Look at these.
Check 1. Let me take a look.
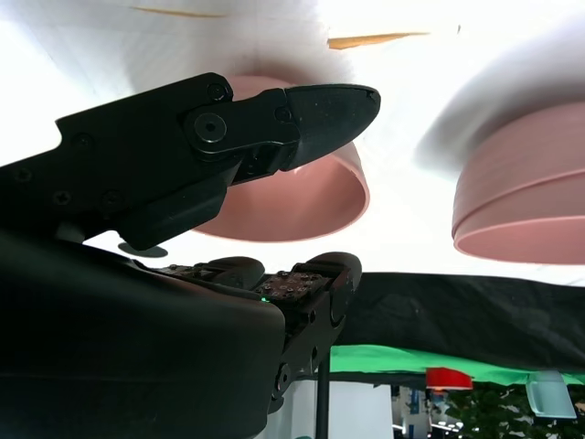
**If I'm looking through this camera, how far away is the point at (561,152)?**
170 millimetres

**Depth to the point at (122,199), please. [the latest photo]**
71 millimetres

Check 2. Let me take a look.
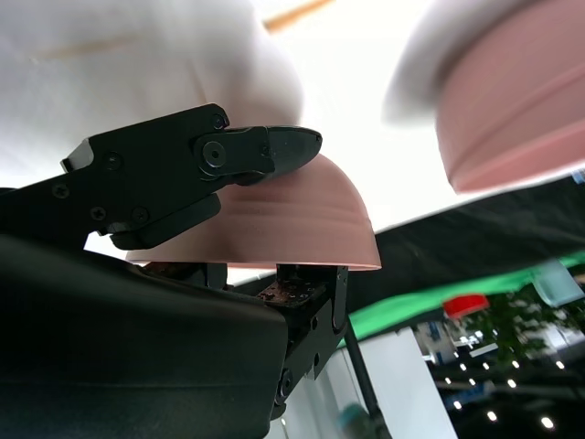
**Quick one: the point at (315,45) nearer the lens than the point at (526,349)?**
Yes

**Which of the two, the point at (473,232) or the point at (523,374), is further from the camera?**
The point at (523,374)

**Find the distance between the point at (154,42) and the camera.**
140 millimetres

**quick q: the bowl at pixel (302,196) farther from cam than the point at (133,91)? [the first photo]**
Yes

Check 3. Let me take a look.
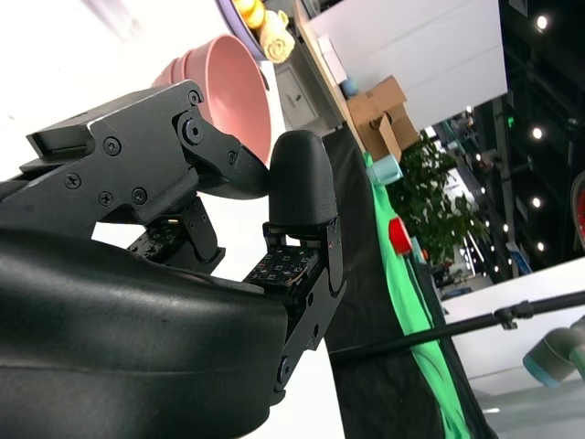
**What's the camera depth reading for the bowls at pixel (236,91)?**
359 millimetres

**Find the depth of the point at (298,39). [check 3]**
1808 millimetres

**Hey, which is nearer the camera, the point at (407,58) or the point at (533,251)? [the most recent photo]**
The point at (407,58)

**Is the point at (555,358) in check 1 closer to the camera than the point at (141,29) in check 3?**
No

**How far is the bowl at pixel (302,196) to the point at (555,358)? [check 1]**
834 millimetres

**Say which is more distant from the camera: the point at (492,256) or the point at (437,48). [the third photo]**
The point at (492,256)

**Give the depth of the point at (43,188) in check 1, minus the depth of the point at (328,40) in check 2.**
-103 millimetres

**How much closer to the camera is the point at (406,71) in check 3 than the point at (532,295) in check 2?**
1122 millimetres

